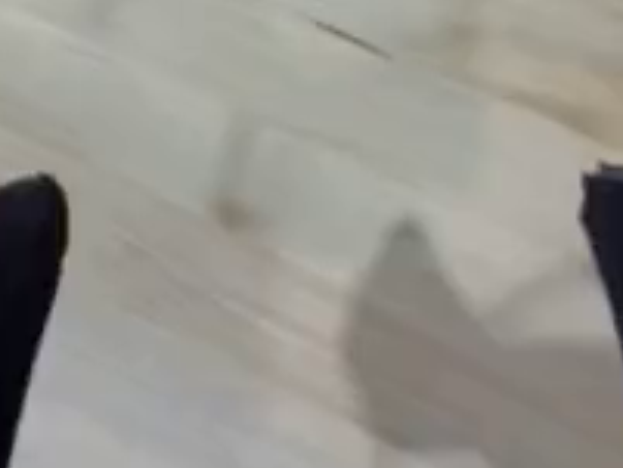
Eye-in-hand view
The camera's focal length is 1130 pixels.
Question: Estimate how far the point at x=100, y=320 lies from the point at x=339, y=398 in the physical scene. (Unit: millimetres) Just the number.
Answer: 101

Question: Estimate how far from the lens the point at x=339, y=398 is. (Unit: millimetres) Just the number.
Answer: 441

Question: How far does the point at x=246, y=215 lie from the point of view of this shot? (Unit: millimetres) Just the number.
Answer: 451

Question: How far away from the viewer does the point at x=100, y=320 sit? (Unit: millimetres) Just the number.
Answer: 462

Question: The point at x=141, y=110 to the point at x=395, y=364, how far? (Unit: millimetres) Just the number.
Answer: 144

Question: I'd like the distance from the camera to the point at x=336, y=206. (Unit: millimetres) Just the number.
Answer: 444

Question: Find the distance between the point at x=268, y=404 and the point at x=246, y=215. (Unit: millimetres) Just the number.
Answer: 74

